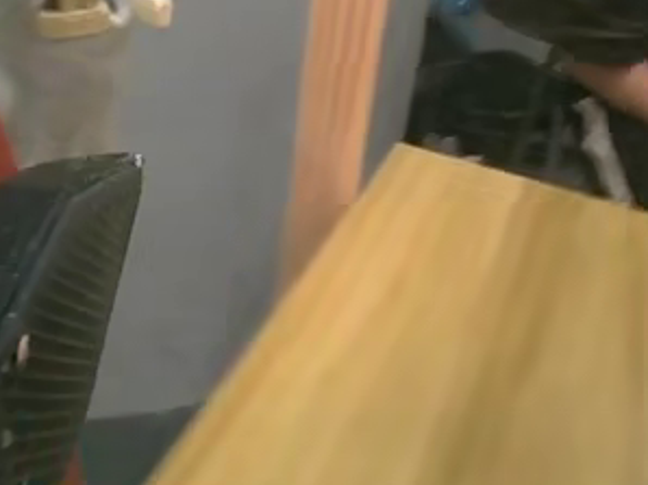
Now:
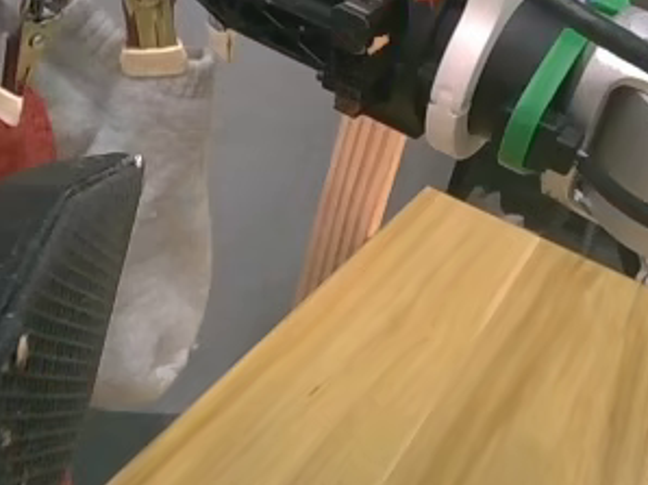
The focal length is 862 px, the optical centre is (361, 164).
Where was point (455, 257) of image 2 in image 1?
[440, 211]
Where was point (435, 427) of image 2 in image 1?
[459, 389]
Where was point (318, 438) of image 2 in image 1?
[343, 422]
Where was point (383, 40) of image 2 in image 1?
moved
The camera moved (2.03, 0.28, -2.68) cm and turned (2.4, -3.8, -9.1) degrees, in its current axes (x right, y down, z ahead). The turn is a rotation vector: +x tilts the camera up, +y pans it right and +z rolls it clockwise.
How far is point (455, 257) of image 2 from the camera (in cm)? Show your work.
Same point in image 1: (440, 211)
Lens distortion: small
Without the rotation = (440, 211) rotated by (-2.4, 3.8, 9.1) degrees = (487, 264)
Parallax in x = 487 − 455 = 32 px
Pixels from centre = 487 − 361 = 126 px
Depth = (focal length × move right − pixels from centre × move ahead) ÷ parallax = (862 × 2.03 − 126 × (-2.68)) ÷ 32 = (1749.86 − (-337.68)) ÷ 32 = 2087.54 ÷ 32 = 65.2 cm
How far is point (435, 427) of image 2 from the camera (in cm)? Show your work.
Same point in image 1: (459, 389)
Lens distortion: small
Without the rotation = (459, 389) rotated by (-2.4, 3.8, 9.1) degrees = (478, 448)
Parallax in x = 478 − 435 = 43 px
Pixels from centre = 478 − 361 = 117 px
Depth = (focal length × move right − pixels from centre × move ahead) ÷ parallax = (862 × 2.03 − 117 × (-2.68)) ÷ 43 = (1749.86 − (-313.56)) ÷ 43 = 2063.42 ÷ 43 = 48.0 cm
